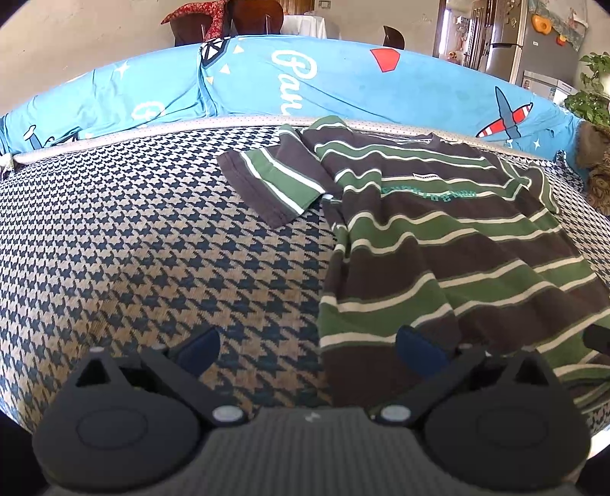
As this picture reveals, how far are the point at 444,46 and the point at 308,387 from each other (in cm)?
456.9

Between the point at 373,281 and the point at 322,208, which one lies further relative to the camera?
the point at 322,208

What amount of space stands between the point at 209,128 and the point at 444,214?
412 mm

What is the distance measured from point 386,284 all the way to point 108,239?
0.904 ft

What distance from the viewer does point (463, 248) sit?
0.795ft

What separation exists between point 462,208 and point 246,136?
330 millimetres

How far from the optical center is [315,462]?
1.78 inches

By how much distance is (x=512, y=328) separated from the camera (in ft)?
0.59

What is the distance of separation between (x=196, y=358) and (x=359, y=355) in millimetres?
95

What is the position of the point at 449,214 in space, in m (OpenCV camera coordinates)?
(0.155, -0.055, 0.288)

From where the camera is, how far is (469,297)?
20.0 cm

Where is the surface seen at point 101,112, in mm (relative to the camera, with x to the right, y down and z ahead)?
(-445, -320, 415)

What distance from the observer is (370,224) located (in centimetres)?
24.2

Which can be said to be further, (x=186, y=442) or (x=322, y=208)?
(x=322, y=208)

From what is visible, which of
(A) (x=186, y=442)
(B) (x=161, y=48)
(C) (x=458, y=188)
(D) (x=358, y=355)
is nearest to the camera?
(A) (x=186, y=442)

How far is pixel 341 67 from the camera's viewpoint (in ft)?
1.41

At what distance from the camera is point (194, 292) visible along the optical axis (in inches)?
7.97

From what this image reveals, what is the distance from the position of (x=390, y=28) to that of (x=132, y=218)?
2.69m

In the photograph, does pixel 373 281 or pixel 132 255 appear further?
pixel 132 255

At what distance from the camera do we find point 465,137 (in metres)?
0.48

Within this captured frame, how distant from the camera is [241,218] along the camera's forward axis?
0.899 feet

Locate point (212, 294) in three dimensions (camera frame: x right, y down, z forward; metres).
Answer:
(-0.074, 0.023, 0.203)

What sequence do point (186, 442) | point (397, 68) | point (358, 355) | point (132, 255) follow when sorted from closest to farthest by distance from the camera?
point (186, 442) < point (358, 355) < point (132, 255) < point (397, 68)
